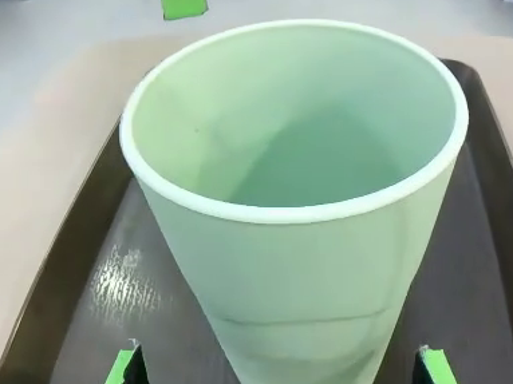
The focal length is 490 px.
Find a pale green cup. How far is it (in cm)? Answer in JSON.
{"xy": [295, 212], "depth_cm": 9.6}
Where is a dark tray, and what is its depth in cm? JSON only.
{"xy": [68, 292], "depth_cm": 27.2}
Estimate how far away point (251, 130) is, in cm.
15.3
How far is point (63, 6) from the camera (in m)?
3.134
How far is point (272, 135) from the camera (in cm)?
15.8
